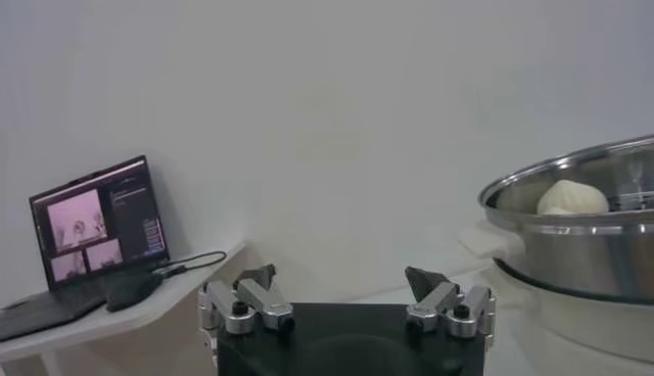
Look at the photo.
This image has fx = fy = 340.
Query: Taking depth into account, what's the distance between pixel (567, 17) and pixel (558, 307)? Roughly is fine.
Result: 0.58m.
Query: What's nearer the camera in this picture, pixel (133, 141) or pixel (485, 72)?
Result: Pixel (485, 72).
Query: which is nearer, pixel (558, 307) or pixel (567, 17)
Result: Pixel (558, 307).
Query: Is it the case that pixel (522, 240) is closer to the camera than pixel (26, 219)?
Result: Yes.
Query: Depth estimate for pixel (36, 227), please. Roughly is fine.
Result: 0.88m.
